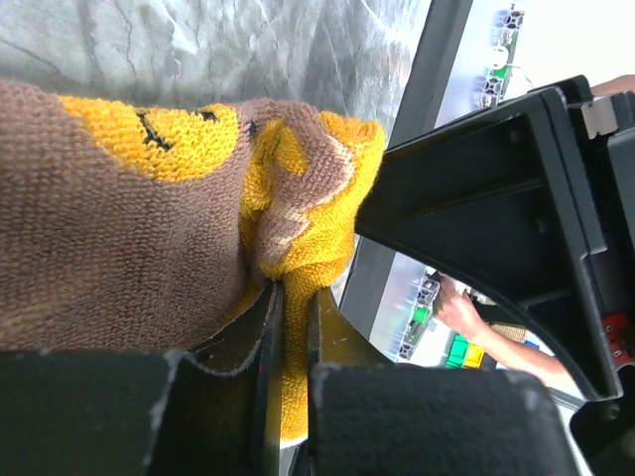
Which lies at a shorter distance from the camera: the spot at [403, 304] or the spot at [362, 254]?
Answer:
The spot at [362, 254]
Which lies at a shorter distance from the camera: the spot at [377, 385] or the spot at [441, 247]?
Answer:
The spot at [377, 385]
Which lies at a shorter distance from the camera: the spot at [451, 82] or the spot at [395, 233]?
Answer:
The spot at [395, 233]
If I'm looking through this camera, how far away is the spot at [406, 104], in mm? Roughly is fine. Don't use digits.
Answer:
Two hundred seventy-nine millimetres
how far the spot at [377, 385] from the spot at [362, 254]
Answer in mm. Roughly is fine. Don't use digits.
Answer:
Two hundred sixty-seven millimetres
